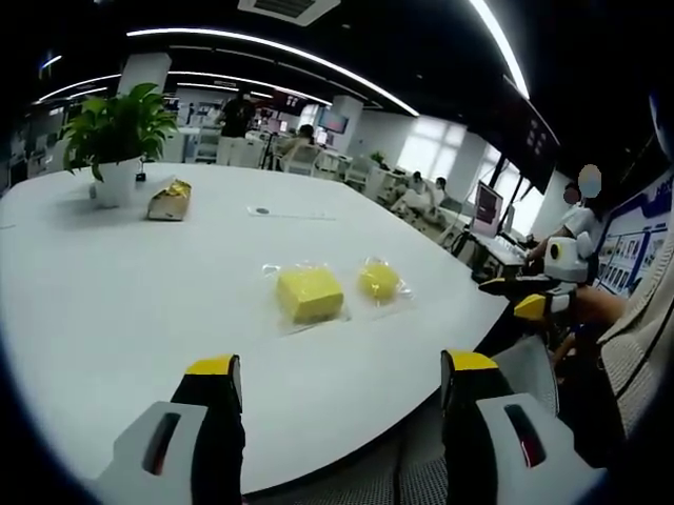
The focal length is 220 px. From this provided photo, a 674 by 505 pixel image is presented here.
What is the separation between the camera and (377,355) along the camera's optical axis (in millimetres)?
305

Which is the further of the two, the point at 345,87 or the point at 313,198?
the point at 345,87

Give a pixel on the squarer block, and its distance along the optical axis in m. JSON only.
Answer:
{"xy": [309, 293], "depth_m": 0.320}

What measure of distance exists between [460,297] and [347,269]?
341 mm

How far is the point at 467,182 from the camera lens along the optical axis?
430.7 centimetres

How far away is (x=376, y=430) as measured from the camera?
0.642 feet

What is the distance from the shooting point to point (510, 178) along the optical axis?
3.57 meters

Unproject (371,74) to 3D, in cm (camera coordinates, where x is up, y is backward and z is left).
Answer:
(390.5, -367.7, -65.6)

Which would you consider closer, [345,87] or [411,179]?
[411,179]

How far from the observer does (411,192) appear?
3845 mm

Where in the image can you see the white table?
(126, 305)

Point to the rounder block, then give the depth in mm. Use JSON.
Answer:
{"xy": [379, 280], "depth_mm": 424}

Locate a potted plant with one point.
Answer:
(114,137)

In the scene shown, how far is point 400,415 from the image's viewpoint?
221 millimetres

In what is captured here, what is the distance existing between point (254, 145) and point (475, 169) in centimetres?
450.4

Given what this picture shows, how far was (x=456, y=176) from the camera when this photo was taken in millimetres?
4469

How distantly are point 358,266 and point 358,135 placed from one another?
6948 mm

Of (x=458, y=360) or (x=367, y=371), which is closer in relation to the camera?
(x=458, y=360)

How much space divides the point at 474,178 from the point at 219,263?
17.287 ft

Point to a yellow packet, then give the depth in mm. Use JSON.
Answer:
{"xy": [171, 200], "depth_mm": 391}

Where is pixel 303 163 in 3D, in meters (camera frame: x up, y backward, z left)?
(1.227, -2.859, 0.511)

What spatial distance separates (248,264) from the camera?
1.284ft
